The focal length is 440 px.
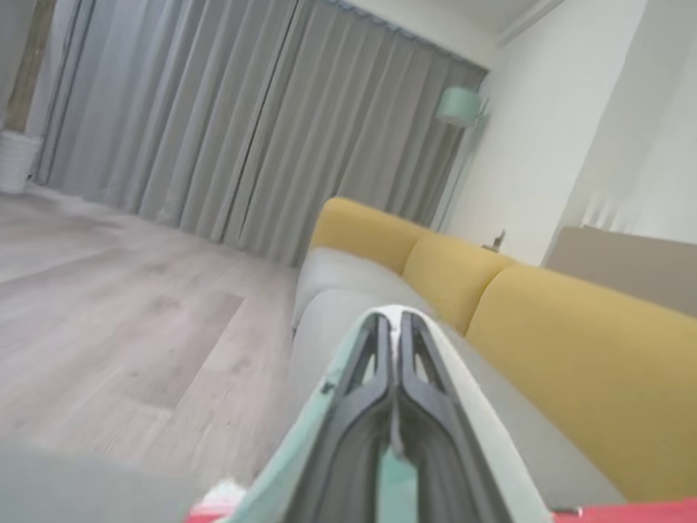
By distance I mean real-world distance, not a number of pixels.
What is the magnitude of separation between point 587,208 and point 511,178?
76.9 cm

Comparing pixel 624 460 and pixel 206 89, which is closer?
pixel 624 460

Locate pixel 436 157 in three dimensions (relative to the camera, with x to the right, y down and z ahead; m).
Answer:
(0.737, -0.873, 3.725)

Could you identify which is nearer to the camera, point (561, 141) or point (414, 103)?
point (561, 141)

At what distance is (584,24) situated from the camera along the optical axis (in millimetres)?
2259

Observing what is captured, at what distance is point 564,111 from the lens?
6.997 feet

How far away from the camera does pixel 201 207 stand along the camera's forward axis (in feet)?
11.78

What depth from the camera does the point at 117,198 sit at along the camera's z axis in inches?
138.39

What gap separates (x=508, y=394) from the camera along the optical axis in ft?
3.21

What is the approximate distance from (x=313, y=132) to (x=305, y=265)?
59.87 inches

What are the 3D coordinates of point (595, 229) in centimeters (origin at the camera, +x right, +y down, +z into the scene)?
(94.3, -12.5, 161.4)

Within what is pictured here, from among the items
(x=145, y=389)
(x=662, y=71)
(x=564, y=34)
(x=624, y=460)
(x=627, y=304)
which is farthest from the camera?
(x=564, y=34)

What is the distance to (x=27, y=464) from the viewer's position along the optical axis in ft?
1.23

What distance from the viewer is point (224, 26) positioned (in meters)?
3.42

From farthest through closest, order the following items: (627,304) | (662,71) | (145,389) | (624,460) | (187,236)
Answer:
(187,236), (662,71), (145,389), (627,304), (624,460)

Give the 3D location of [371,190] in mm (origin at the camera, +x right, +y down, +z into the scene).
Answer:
(190, -581, 3704)

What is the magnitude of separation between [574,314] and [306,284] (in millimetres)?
1209

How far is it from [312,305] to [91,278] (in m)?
1.00

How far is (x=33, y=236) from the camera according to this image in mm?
2164

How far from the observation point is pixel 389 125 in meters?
3.64

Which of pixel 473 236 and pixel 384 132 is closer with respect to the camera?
pixel 473 236

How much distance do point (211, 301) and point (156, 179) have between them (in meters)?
1.80

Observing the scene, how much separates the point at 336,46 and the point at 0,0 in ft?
6.71
